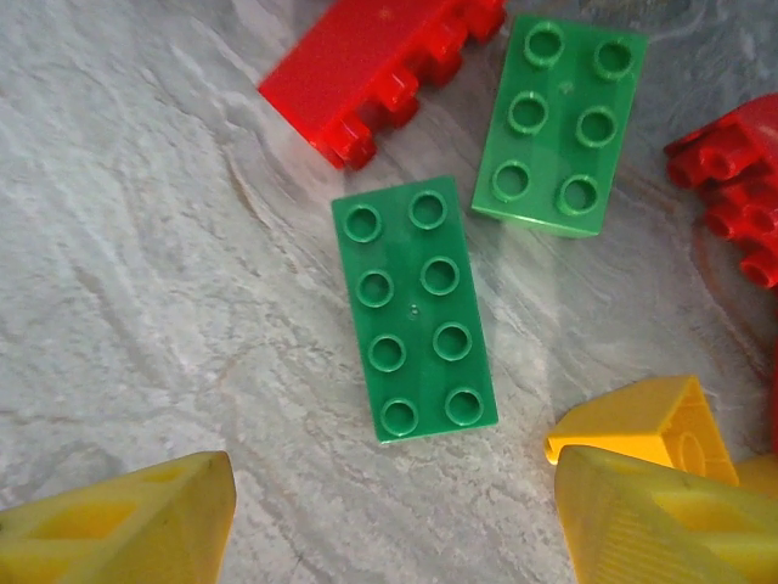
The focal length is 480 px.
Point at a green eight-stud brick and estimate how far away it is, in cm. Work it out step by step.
Position in the image: (413, 319)
Edges: (391, 187), (440, 433)
Apparent size = √((440 - 391)² + (433 - 187)²) = 251 px
True size ≈ 6.2 cm
Depth = focal length · true size / apparent size = 480 · 6.2 / 251 = 11.9 cm
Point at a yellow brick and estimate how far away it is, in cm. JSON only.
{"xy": [644, 426], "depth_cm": 10.9}
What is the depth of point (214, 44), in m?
0.139
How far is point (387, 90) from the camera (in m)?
0.109
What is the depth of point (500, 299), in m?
0.136
